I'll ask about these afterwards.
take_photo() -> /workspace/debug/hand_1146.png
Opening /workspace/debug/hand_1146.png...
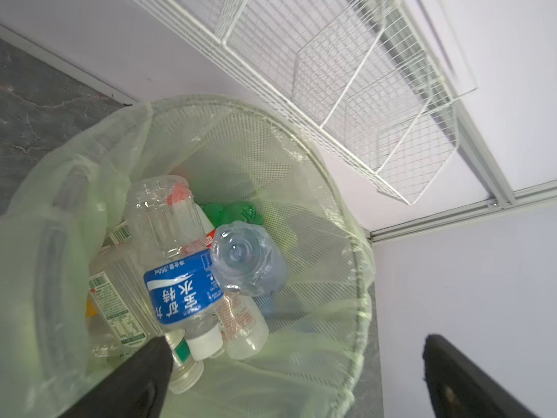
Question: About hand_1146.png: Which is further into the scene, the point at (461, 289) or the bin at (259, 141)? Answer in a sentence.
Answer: The point at (461, 289) lies farther out.

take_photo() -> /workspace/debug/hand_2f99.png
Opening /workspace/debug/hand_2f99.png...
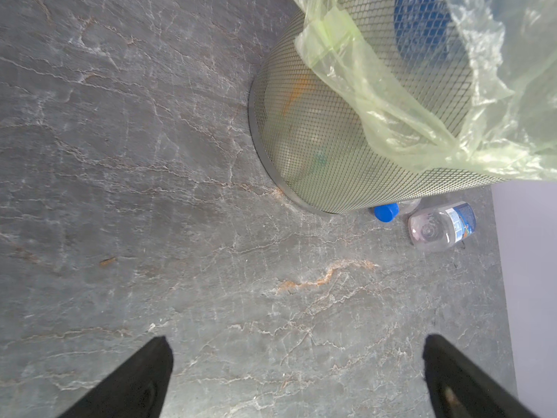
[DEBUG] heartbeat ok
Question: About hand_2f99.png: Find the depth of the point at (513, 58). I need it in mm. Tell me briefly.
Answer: Roughly 92mm from the viewpoint.

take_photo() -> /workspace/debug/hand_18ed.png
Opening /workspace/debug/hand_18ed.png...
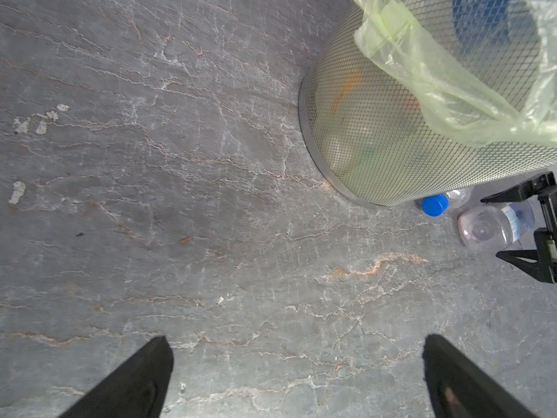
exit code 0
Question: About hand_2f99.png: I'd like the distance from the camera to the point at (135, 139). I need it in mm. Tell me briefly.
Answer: Somewhere near 227mm.

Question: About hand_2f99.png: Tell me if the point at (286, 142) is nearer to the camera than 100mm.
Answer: No

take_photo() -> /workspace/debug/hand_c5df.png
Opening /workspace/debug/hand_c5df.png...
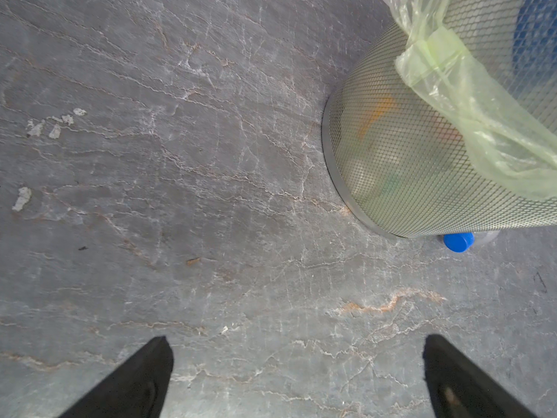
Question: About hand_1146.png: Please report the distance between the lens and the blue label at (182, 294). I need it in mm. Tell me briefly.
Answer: Depth: 227mm.

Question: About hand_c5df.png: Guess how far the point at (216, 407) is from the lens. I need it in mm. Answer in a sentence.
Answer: It's 197mm away.

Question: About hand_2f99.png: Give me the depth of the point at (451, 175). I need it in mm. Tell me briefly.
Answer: Roughly 176mm from the viewpoint.

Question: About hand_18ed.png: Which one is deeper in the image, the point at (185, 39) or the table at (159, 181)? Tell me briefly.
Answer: The point at (185, 39).

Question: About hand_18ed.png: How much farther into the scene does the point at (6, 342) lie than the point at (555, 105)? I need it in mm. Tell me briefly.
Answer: Close to 55mm.

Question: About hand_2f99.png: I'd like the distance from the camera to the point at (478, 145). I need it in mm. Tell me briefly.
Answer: About 117mm.

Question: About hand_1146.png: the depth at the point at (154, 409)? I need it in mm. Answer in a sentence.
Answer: That's 88mm.

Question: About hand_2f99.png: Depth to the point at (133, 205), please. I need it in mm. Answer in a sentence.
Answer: It's roughly 217mm from the lens.

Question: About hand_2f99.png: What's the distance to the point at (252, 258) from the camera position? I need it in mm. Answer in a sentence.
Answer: The depth is 264mm.

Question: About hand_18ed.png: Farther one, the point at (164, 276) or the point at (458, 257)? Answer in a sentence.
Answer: The point at (458, 257) is further.

